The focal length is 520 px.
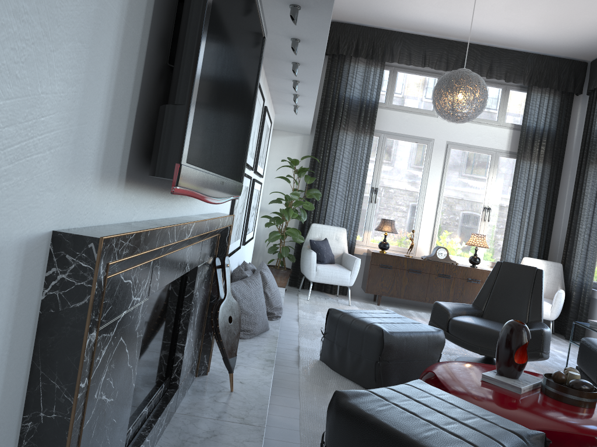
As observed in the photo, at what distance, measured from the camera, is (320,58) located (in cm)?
304

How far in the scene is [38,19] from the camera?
671mm

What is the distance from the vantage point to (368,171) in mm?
6453

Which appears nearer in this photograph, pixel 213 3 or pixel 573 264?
pixel 213 3

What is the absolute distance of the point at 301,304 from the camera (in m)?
5.31

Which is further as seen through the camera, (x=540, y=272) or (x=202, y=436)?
(x=540, y=272)

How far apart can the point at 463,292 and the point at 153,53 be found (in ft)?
17.9

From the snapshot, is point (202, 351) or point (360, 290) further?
point (360, 290)

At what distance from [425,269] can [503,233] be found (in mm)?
1273

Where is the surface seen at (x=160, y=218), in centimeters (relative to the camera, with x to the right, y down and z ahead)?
(-38, 4, 143)

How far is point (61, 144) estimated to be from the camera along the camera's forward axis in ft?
2.59

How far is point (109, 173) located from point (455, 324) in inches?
131

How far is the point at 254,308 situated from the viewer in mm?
3231

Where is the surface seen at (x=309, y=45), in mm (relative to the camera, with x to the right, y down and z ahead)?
(59, -864, 2836)

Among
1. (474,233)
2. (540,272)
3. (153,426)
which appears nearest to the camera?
(153,426)

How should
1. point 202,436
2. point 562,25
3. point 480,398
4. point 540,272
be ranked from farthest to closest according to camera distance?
point 562,25 → point 540,272 → point 480,398 → point 202,436

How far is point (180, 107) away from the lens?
1066 mm

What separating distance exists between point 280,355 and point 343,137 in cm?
346

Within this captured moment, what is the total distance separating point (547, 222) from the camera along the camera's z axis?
20.9ft

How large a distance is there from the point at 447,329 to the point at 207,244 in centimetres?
243

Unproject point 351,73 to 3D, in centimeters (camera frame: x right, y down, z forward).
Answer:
(64, -158, 630)

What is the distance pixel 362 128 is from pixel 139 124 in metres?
5.38

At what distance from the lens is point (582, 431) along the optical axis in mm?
2143
